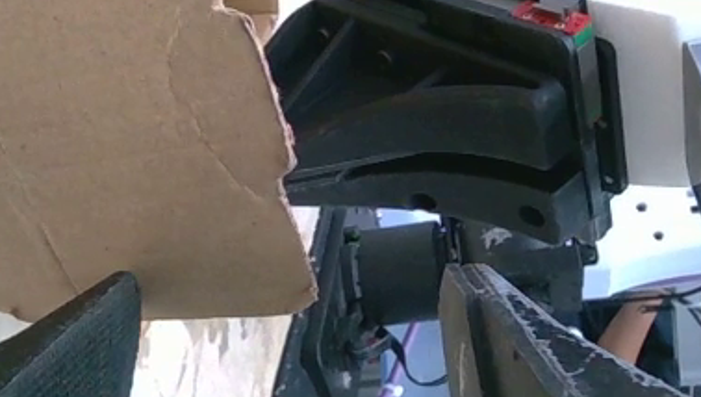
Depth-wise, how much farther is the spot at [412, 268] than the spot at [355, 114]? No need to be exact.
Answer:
About 27 cm.
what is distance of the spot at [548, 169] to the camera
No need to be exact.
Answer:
About 21 cm.
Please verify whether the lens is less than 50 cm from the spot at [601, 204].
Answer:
Yes.
